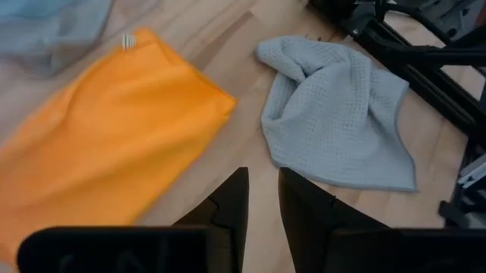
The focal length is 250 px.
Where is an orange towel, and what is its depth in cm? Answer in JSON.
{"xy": [100, 151], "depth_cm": 27.9}
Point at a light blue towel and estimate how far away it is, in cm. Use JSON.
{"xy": [329, 116], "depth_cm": 38.4}
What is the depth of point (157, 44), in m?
0.351
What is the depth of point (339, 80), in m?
0.390
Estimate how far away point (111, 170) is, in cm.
27.0
